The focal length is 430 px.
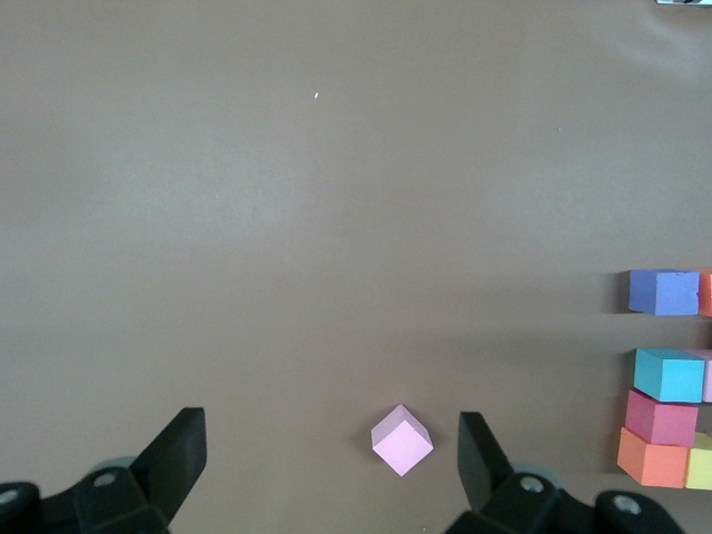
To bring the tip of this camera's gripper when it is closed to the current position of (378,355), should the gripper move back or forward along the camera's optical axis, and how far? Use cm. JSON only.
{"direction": "forward", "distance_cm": 49.1}

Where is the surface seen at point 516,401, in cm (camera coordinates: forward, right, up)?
(66.1, 24.2, -19.9)

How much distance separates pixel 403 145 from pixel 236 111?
248mm

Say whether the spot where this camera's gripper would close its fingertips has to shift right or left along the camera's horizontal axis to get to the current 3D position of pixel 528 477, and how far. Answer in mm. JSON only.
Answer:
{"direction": "right", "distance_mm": 53}

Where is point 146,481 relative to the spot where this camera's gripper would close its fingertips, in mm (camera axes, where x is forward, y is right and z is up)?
(-51, -46, 7)

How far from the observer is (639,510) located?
3.68 inches

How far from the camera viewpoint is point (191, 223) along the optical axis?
0.639m

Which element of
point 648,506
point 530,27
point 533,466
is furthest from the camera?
point 533,466

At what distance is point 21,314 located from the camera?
65.2 centimetres

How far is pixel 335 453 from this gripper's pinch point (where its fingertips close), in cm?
55.1

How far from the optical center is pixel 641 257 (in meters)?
0.642

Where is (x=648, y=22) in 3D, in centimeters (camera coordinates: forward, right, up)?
(61.3, 41.3, 35.7)

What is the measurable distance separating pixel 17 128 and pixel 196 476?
0.716m

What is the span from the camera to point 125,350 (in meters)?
0.656

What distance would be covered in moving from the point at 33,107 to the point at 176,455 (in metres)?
0.716

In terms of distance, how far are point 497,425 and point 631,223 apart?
366mm

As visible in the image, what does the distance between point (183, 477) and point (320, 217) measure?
0.525 metres

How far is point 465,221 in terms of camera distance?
0.638 meters

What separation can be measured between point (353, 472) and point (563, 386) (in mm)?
351

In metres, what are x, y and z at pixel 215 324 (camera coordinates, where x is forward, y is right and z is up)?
(0.652, -0.219, -0.080)

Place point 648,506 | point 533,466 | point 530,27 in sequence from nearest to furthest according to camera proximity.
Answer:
point 648,506 → point 530,27 → point 533,466

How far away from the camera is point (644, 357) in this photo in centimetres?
63.4

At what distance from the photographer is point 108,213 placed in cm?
63.8

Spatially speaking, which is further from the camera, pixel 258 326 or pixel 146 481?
pixel 258 326

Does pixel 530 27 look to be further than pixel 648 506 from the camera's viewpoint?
Yes

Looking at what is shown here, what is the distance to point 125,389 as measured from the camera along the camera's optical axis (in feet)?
2.171
